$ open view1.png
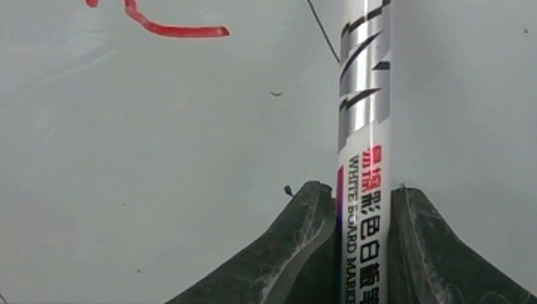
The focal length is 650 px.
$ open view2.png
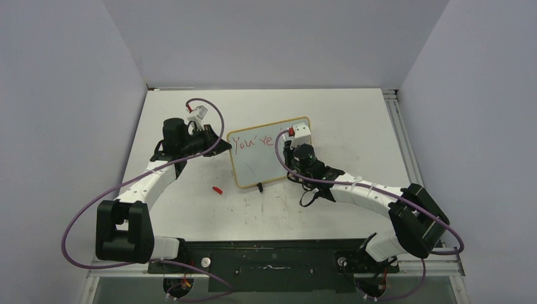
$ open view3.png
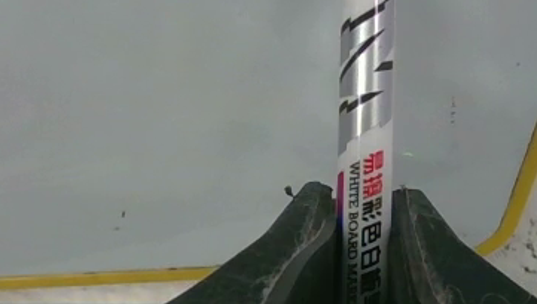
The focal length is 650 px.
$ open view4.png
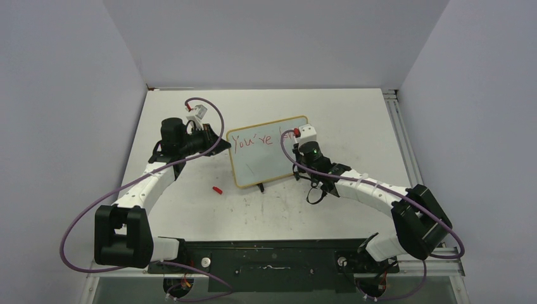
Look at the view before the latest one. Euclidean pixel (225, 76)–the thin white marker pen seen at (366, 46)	5.4 centimeters
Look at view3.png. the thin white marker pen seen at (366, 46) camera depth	11.3 centimeters
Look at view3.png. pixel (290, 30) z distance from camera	14.5 centimeters
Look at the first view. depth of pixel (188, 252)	20.4 centimeters
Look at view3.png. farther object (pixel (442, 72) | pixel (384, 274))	Pixel (442, 72)
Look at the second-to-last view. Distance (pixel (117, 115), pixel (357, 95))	8.5 centimeters
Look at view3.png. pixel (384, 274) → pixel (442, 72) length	5.7 centimeters
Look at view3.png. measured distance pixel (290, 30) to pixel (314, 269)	6.8 centimeters
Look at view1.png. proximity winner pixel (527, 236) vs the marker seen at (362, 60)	The marker seen at (362, 60)
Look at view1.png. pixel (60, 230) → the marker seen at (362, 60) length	12.5 centimeters
